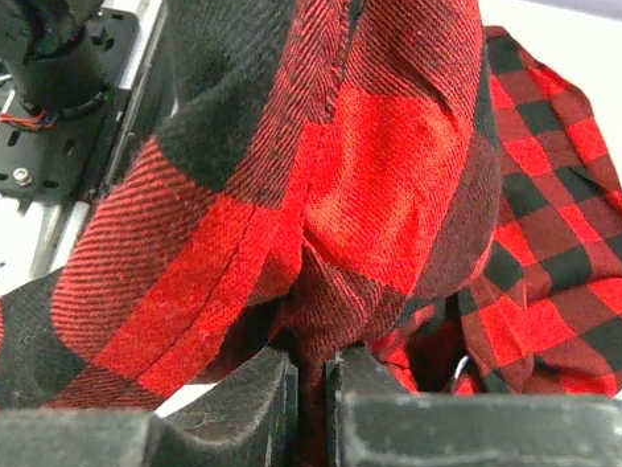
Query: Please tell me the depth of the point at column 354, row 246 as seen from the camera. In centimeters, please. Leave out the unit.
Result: 10.6
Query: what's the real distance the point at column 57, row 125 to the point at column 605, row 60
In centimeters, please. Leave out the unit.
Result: 54.1
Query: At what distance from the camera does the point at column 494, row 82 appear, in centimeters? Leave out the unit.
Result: 50.9
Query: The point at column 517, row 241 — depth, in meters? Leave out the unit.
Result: 0.419
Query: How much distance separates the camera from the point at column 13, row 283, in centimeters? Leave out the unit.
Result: 36.3
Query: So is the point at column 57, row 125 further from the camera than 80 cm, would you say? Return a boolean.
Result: false
